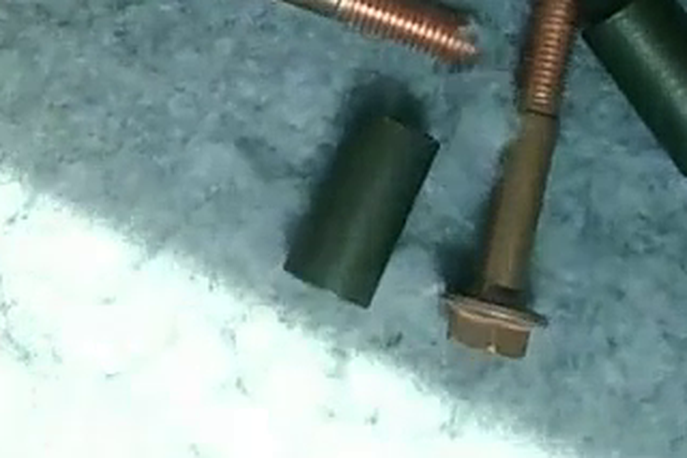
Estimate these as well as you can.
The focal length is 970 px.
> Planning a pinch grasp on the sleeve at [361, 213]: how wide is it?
0.017 m
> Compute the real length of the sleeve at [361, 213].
0.034 m
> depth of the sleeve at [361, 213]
0.177 m
